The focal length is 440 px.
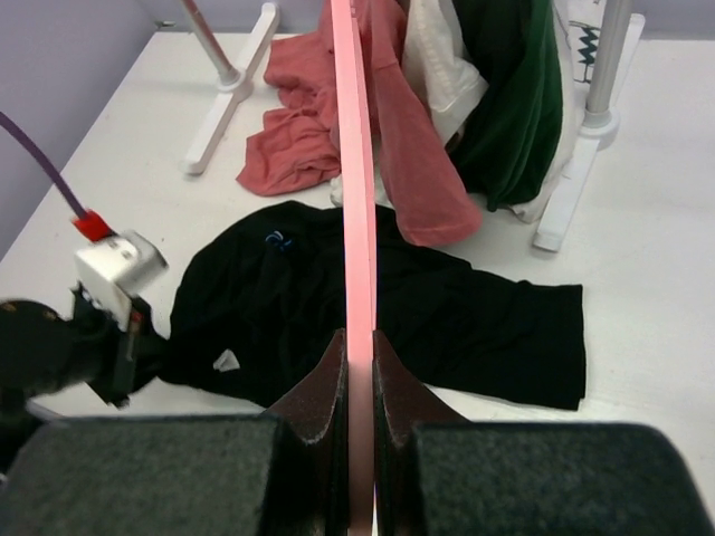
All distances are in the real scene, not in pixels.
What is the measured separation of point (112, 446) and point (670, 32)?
2.561 ft

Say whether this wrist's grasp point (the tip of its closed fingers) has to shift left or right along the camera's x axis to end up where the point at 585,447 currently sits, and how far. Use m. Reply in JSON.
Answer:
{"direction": "right", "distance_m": 0.018}

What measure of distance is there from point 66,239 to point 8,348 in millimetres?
480

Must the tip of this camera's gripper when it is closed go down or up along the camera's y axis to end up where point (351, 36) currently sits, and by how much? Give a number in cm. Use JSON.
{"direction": "up", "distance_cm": 10.0}

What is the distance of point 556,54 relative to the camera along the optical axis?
1.124ft

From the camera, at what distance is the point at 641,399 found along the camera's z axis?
416 millimetres

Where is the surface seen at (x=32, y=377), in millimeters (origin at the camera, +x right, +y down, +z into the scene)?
(-237, 73, 309)

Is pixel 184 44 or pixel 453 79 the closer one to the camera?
pixel 453 79

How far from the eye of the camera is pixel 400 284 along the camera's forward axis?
44.4 centimetres

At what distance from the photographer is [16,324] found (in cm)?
29.5

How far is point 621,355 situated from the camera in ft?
1.43

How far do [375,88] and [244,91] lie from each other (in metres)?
0.49

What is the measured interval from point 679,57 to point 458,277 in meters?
0.44

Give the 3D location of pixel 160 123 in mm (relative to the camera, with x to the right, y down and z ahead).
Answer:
(-360, -265, 762)

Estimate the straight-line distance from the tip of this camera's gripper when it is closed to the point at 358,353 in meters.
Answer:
0.03

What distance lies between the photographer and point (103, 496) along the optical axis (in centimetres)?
3.1

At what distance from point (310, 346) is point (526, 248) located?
10.64 inches

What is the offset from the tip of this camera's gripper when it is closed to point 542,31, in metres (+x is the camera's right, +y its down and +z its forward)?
(0.110, -0.167, 0.118)

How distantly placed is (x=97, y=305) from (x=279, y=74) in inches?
19.72

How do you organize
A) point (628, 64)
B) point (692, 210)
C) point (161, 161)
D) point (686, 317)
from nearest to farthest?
point (686, 317) → point (692, 210) → point (628, 64) → point (161, 161)

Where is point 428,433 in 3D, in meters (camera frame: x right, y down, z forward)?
(0.005, 0.013, 0.037)

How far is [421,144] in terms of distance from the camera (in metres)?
0.34

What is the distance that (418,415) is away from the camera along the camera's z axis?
0.266ft

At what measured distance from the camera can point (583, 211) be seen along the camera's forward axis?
510 mm

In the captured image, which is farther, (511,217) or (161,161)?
(161,161)

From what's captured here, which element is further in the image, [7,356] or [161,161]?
[161,161]

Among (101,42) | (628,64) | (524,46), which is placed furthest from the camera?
(101,42)
